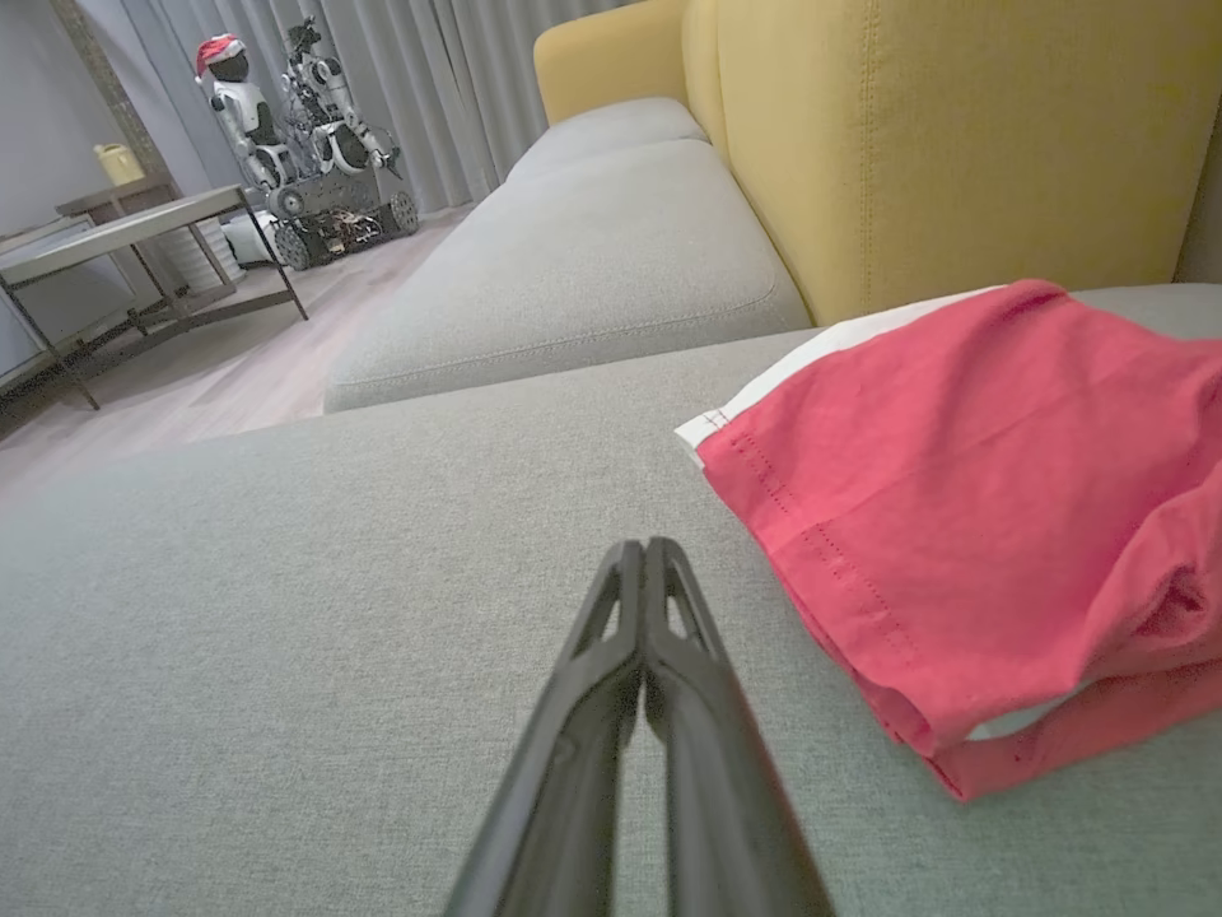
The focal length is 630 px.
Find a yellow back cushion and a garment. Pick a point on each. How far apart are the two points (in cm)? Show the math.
Yellow back cushion: at (968, 150), depth ≈ 48.9 cm
Garment: at (1091, 533), depth ≈ 18.0 cm
Offset in the image plane ≈ 31.9 cm
Depth offset = 48.9 − 18.0 = 30.9 cm
Total distance = √(offset in the image plane² + depth offset²) = √(31.9² + 30.9²) = 44.4 cm
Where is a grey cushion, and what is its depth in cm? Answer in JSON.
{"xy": [175, 715], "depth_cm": 27.3}
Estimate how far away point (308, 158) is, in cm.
312.6
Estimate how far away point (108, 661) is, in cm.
31.1
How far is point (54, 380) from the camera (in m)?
2.399
